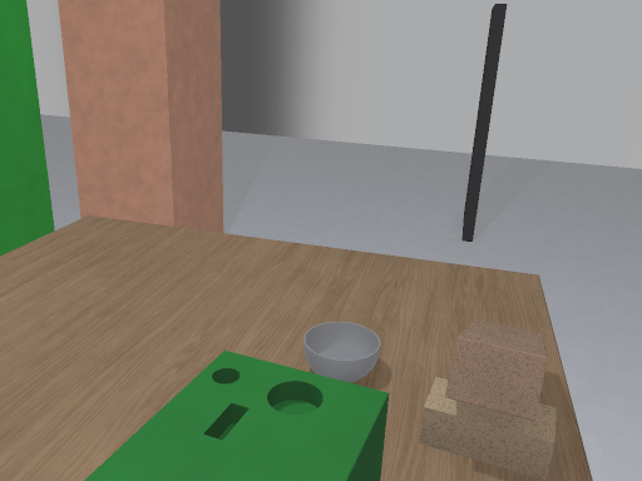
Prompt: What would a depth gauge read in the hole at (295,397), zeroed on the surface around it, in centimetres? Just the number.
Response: 1.3

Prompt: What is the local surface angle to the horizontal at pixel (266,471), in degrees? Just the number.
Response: 0

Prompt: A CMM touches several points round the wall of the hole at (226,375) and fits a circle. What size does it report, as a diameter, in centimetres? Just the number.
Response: 1.6

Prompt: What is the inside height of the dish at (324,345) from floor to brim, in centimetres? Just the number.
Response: 2.3

